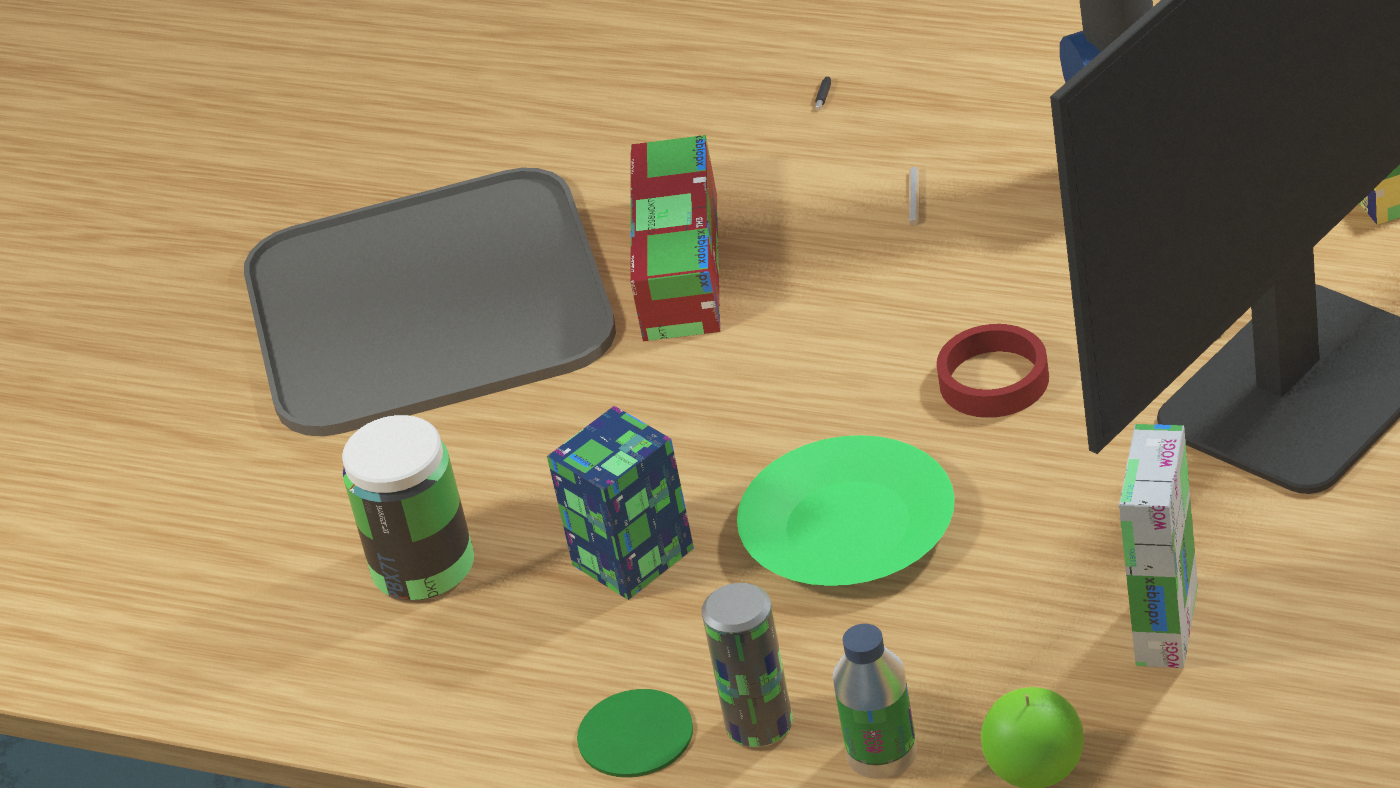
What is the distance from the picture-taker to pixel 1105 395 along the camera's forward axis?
2.87m

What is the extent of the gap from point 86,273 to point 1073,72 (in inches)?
36.93

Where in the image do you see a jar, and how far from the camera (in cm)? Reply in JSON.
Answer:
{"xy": [407, 507], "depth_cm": 302.7}

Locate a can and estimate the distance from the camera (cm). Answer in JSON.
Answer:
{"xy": [747, 664], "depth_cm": 285.3}

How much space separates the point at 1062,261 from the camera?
330.5cm

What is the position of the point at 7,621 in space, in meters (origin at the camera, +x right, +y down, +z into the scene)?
(-0.580, 0.190, 3.156)

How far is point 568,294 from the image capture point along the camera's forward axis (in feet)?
11.05

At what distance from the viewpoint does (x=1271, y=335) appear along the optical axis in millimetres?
3077

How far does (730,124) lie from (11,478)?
0.75m

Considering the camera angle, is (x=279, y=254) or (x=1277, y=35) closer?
(x=1277, y=35)

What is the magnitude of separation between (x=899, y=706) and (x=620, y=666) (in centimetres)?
27.5

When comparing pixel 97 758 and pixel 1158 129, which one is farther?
pixel 97 758

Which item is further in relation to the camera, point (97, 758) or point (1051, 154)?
point (97, 758)

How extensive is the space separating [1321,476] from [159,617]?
37.86 inches

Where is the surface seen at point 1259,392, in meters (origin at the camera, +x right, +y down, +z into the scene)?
(0.463, -0.001, 3.124)

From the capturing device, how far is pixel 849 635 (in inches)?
110.90

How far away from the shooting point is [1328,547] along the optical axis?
2.99 m

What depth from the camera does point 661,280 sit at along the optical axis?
3263mm

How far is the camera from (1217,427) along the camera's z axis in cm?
309.9
